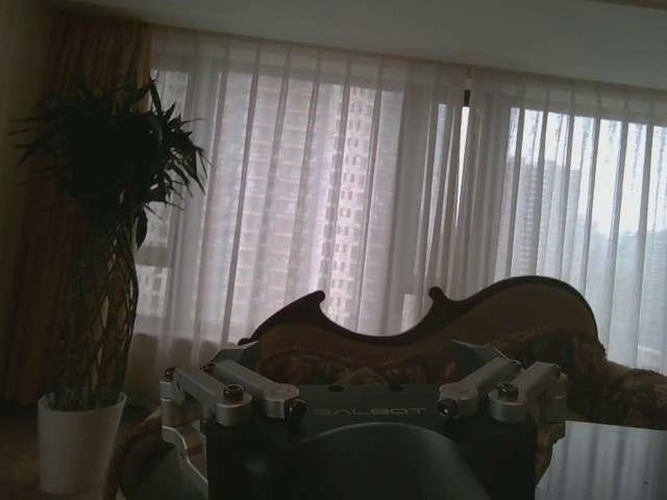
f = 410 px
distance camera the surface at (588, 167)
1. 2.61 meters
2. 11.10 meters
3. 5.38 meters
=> 1
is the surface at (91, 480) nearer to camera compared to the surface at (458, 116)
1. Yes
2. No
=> 1
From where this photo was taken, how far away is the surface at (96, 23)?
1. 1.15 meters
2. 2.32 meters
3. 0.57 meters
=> 2
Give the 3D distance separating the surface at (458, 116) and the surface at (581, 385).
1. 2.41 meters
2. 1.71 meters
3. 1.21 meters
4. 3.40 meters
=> 2
